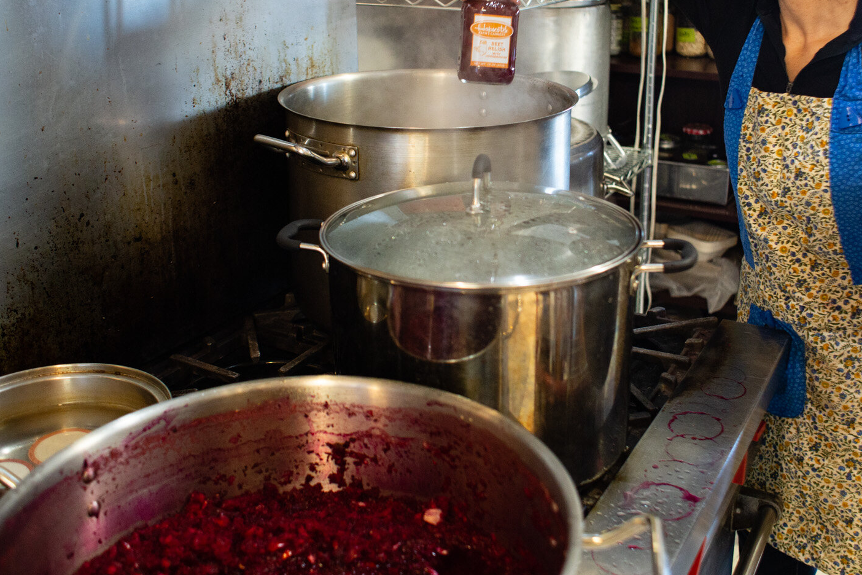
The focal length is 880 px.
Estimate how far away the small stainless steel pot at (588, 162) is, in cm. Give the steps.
Opposite edges: (586, 122), (586, 194)
True span: about 16.8 cm
Span in the image = 194 - 122 = 72 px
Depth = focal length * true span / span in the image = 880 * 16.8 / 72 = 205.3 cm
